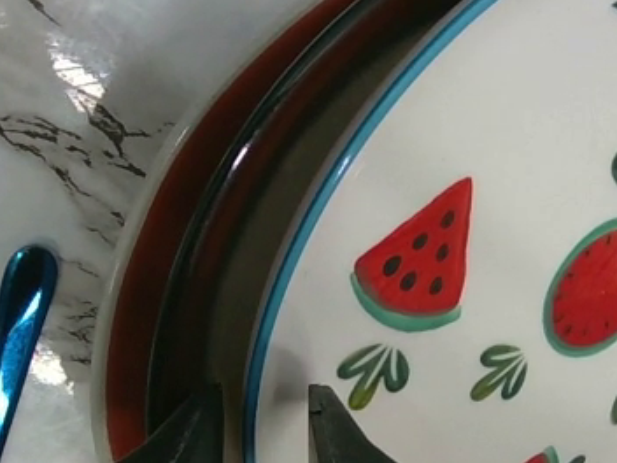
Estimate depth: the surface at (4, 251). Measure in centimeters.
Around 14.9 cm
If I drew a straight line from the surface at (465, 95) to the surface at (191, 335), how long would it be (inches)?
Around 2.9 in
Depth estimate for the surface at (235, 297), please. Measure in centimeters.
Around 14.0 cm
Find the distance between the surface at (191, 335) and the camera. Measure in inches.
Around 5.5 in
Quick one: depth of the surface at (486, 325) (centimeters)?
Around 17.3 cm
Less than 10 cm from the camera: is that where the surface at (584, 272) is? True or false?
False
